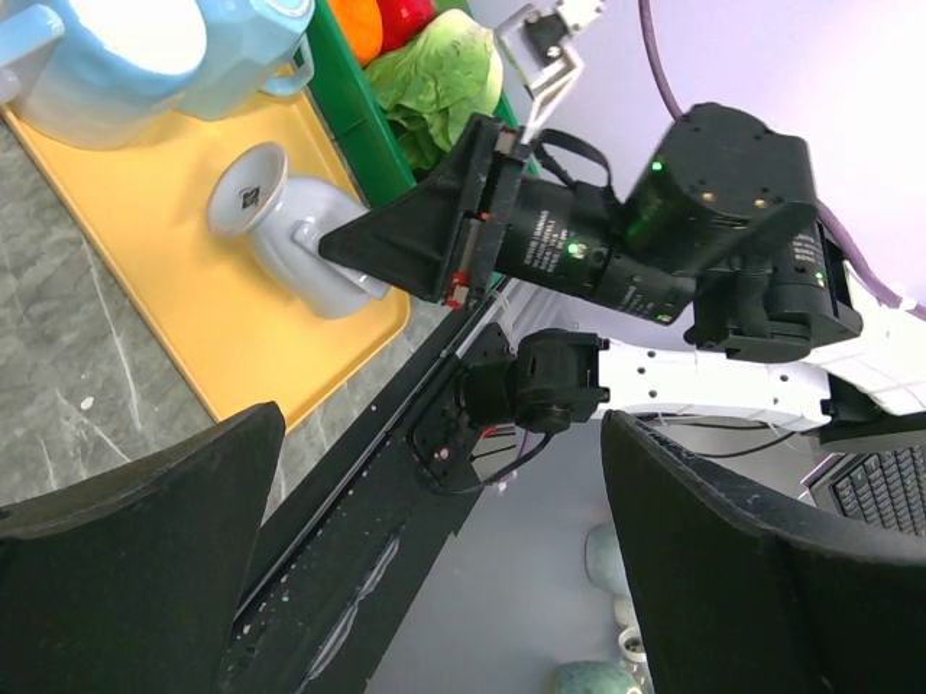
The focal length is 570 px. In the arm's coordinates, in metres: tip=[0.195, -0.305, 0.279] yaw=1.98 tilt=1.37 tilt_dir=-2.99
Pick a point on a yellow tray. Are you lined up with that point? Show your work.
Yellow tray: pixel (246, 343)
Where the gripper would land if it went straight down: (71, 488)
Error right in the image ≈ 0.085 m
Error up in the image ≈ 0.110 m
Image right, in the arm's axes = (cos(yaw), sin(yaw)) = (cos(1.98), sin(1.98)) = (-0.398, 0.917)
Image up, in the arm's axes = (-sin(yaw), cos(yaw)) = (-0.917, -0.398)
Move = error right · image right + error up · image up = 0.085 · (-0.398, 0.917) + 0.110 · (-0.917, -0.398) = (-0.135, 0.034) m
Goal = tip + move = (0.195, -0.305) + (-0.135, 0.034) = (0.060, -0.271) m
Distance to move = √((-0.135)² + 0.034²) = 0.139 m
Lined up (within 0.02 m)? 0.139 ≥ 0.02, so no
